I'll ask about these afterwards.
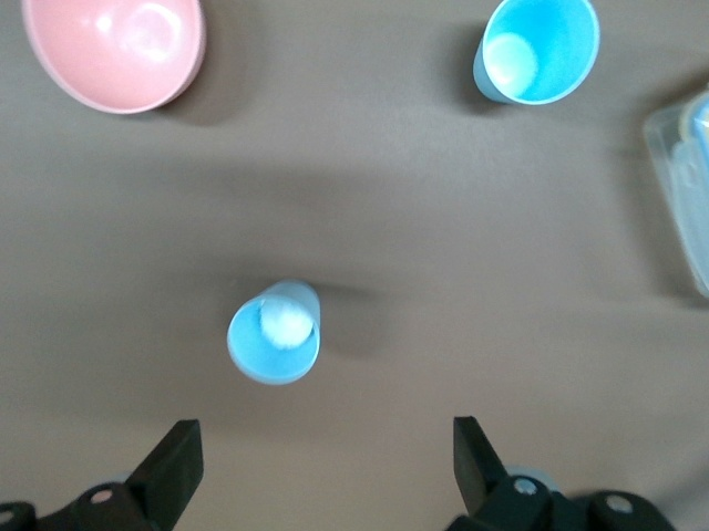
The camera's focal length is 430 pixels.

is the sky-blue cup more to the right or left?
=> Right
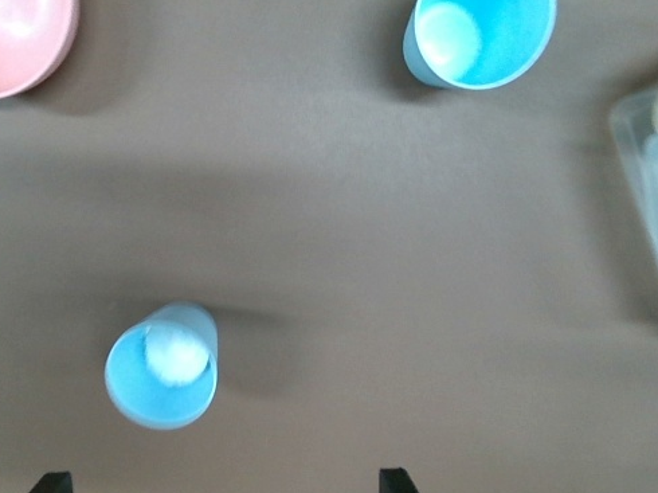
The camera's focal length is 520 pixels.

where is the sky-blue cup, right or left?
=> Right
